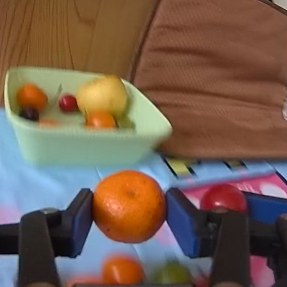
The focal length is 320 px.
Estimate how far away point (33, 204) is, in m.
0.26
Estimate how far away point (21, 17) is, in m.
0.38
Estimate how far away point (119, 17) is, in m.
0.43
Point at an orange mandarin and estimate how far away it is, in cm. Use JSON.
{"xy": [128, 205], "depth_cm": 13.3}
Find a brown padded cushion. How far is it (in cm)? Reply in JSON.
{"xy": [220, 72], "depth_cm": 52.2}
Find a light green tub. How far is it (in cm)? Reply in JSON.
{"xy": [83, 147], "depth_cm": 29.7}
